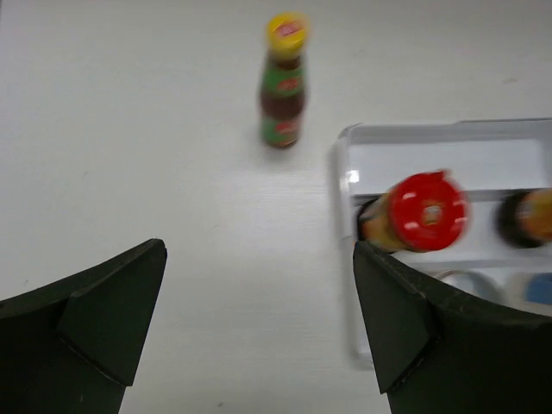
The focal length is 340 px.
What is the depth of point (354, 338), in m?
0.388
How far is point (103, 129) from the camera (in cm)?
44.2
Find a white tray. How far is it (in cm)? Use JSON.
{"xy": [495, 159], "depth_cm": 42.8}
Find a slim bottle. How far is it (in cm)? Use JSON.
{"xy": [282, 84], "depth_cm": 30.0}
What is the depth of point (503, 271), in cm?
40.3
